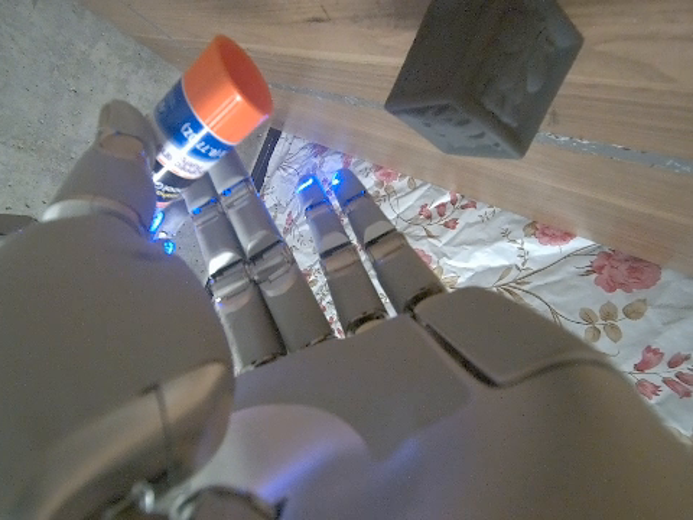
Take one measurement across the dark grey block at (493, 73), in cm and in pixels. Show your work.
Real span ≈ 7.1 cm
Endpoints: (417, 35), (551, 102)
Span in the image = √((551 − 417)² + (102 − 35)²) = 150 px
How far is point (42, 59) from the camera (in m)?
0.577
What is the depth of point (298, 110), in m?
0.536
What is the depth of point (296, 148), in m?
0.807
